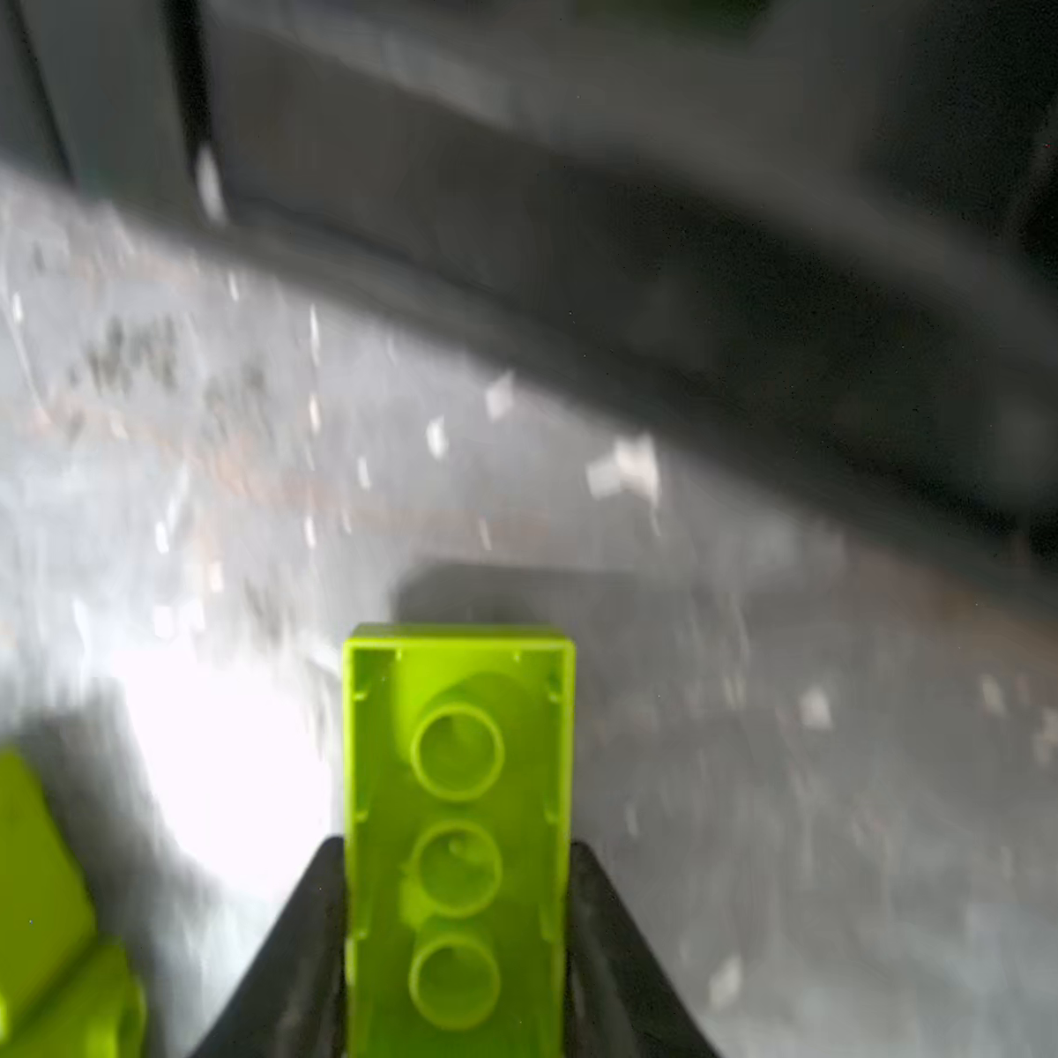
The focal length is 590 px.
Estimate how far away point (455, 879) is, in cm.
8.1
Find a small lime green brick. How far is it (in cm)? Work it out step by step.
Pixel: (454, 945)
Endpoints: (347, 841), (569, 841)
Size in the image = 569 - 347 = 222 px
Real size: about 3.0 cm
Depth = focal length * real size / size in the image = 590 * 3.0 / 222 = 8.0 cm
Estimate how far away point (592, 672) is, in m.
0.096
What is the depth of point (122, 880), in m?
0.102
